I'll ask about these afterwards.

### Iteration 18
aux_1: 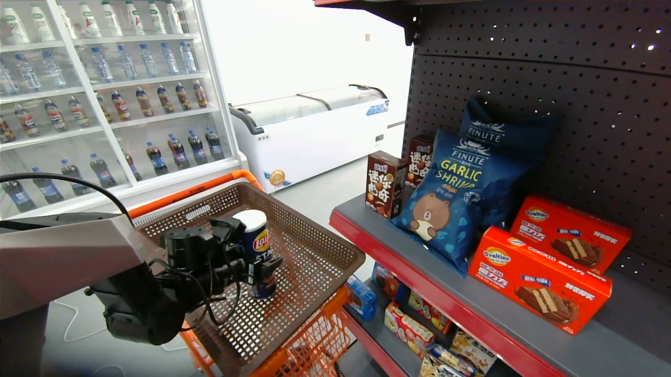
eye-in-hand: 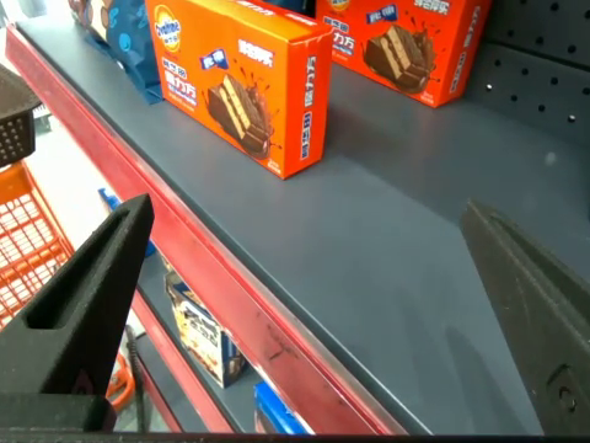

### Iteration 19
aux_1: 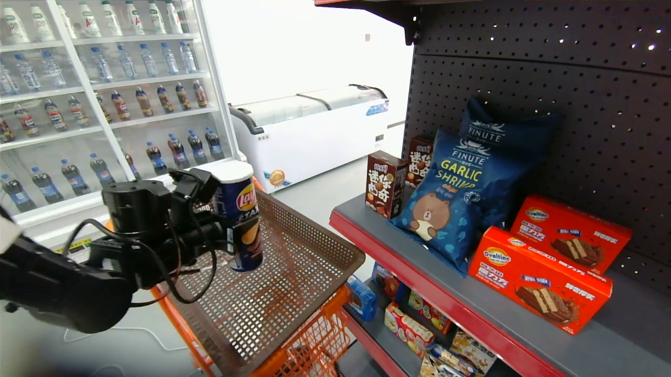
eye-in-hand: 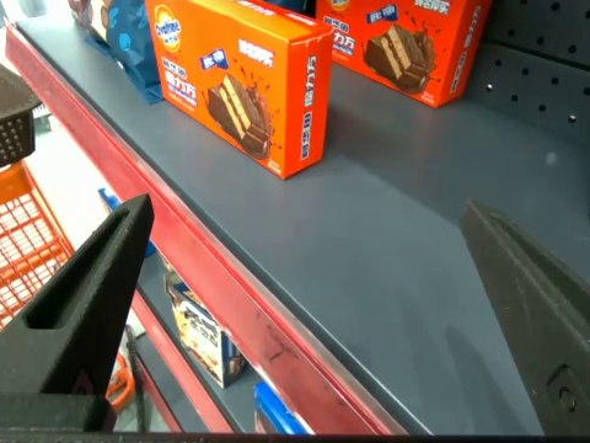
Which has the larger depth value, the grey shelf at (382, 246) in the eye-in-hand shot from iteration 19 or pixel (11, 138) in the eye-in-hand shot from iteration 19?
pixel (11, 138) in the eye-in-hand shot from iteration 19

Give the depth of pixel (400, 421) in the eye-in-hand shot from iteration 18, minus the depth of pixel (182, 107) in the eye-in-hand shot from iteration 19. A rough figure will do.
-183 millimeters

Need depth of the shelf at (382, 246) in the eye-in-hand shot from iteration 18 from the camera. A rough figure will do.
274 millimeters

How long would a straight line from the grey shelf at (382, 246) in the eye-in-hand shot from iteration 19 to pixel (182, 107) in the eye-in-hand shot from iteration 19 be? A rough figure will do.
237 millimeters

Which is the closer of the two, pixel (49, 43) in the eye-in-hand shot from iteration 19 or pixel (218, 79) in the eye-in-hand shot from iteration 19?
pixel (218, 79) in the eye-in-hand shot from iteration 19

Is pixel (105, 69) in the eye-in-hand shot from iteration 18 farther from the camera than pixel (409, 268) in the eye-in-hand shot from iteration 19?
yes

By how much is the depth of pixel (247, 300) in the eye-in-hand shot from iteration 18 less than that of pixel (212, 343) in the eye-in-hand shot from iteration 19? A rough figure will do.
263 millimeters

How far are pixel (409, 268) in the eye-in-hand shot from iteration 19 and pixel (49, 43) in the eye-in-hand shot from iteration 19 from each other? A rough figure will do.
508 millimeters

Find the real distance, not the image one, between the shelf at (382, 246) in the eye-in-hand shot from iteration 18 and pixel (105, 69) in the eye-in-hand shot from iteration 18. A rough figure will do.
373 millimeters

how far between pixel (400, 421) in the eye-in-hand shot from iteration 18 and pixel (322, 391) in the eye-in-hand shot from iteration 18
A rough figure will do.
44 millimeters

